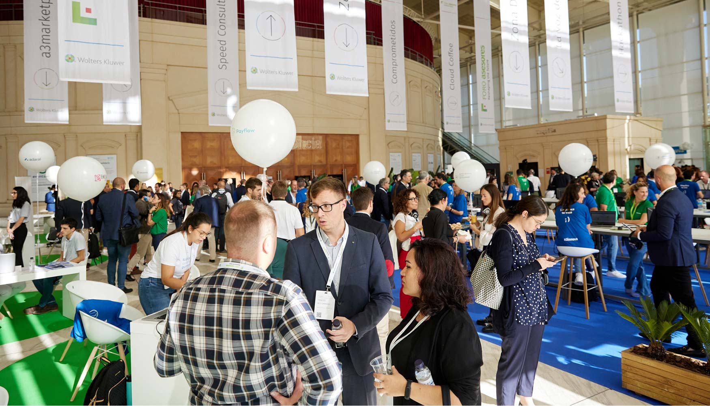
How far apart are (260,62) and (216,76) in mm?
2729

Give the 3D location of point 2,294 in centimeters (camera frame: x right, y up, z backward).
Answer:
(-395, -102, -502)

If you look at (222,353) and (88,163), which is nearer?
(222,353)

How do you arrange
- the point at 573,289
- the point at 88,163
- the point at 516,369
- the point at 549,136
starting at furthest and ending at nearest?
the point at 549,136, the point at 88,163, the point at 573,289, the point at 516,369

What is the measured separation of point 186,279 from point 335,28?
4.39m

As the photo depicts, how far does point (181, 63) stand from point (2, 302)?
12.9 m

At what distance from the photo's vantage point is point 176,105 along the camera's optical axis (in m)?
16.2

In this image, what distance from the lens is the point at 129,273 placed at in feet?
26.0

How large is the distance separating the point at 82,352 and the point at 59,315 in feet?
5.74

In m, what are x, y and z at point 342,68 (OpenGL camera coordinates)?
(-0.19, 2.01, -6.72)

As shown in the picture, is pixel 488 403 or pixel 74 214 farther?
pixel 74 214

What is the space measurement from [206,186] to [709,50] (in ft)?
67.4

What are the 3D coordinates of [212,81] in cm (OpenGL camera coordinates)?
(-276, 235, -867)

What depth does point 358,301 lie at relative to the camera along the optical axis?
2.32 metres

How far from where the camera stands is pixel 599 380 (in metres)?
3.62

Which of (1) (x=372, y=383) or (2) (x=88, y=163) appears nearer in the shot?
(1) (x=372, y=383)

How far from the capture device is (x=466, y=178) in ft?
26.6

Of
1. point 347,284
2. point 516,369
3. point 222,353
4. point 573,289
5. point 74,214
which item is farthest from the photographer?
point 74,214

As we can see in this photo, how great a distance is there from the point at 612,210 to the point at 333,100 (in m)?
13.8

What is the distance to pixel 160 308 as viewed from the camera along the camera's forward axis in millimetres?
3916

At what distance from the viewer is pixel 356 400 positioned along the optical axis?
7.56 feet

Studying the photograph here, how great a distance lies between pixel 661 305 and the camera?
342 cm

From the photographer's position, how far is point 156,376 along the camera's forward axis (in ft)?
9.93
